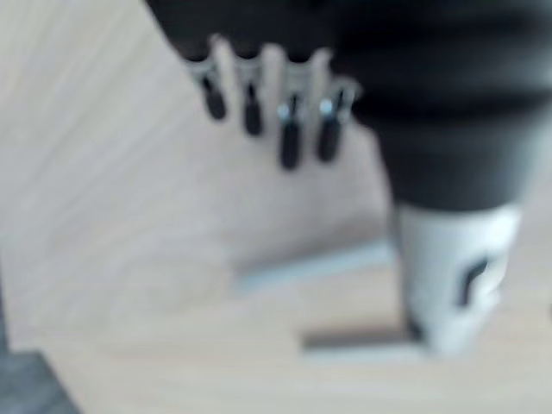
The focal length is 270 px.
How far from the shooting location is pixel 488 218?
2.81 inches

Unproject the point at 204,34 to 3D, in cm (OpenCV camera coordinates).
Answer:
(-2.1, -5.3, 7.6)

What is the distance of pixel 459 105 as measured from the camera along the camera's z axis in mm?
54

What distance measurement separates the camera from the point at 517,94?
51 millimetres

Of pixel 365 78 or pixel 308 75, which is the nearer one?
pixel 365 78

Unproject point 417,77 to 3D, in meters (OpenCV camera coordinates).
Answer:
(0.026, -0.028, 0.053)

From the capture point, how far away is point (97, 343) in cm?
47.9

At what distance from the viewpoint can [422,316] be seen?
4.47 inches

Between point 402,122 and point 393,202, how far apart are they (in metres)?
0.03

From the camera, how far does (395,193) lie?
79 mm

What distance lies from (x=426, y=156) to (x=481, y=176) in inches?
0.53

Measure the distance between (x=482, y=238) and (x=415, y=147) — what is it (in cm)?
3.6

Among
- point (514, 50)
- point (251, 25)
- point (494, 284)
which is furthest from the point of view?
point (494, 284)

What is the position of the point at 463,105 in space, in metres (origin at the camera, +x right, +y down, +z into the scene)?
(0.036, -0.023, 0.054)

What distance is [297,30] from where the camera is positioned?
2.42 inches

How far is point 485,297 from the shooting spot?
98 millimetres

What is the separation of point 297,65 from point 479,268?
0.356 ft

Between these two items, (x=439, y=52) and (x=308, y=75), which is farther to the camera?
(x=308, y=75)

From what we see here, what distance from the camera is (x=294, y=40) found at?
6.3 cm

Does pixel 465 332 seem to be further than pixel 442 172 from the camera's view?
Yes

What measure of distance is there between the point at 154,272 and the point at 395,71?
38.5 cm

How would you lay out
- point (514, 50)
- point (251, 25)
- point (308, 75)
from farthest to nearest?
1. point (308, 75)
2. point (251, 25)
3. point (514, 50)
